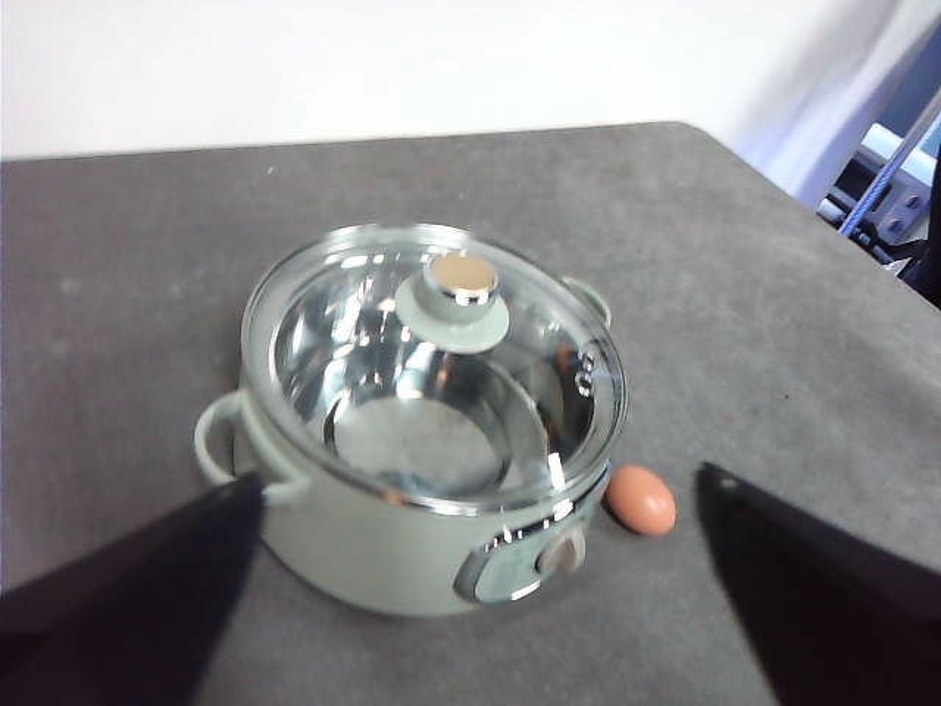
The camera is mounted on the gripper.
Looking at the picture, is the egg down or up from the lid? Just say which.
down
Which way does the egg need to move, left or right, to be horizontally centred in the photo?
left
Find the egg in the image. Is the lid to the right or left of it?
left
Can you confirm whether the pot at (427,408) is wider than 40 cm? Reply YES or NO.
NO.
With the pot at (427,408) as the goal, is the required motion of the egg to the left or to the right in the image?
left
